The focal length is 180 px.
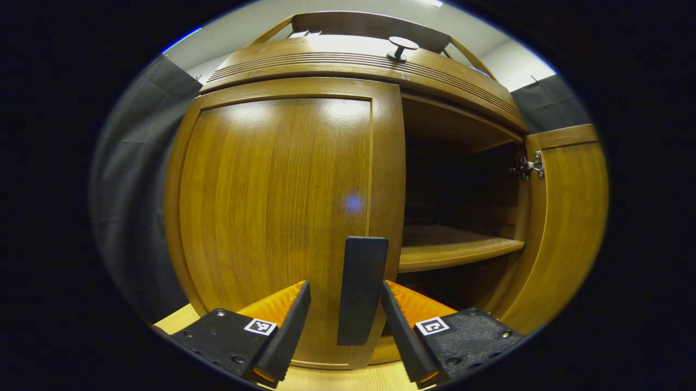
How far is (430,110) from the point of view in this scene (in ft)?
0.61

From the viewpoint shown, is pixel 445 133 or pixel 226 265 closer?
pixel 226 265

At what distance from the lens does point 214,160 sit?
138 millimetres

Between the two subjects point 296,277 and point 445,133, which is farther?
point 445,133

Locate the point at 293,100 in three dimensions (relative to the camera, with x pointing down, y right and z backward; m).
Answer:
(-0.111, -0.053, -0.144)

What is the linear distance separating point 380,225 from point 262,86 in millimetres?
211

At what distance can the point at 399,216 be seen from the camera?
0.15 metres

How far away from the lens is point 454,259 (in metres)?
0.17

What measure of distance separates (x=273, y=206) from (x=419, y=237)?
0.27m

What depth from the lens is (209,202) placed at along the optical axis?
13.8 centimetres

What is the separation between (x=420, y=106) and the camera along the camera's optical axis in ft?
0.59

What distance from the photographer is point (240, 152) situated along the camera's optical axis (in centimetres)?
14.1

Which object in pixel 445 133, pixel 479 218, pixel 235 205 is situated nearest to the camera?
pixel 235 205

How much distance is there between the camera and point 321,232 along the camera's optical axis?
0.493 feet

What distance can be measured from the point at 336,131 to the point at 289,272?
0.520ft

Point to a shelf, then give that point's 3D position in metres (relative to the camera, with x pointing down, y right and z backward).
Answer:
[457,249], at (0.084, 0.159, -0.203)

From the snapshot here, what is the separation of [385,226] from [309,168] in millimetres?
90

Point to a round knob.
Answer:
(403, 46)

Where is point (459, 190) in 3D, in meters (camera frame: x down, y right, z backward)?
(-0.023, 0.315, -0.415)
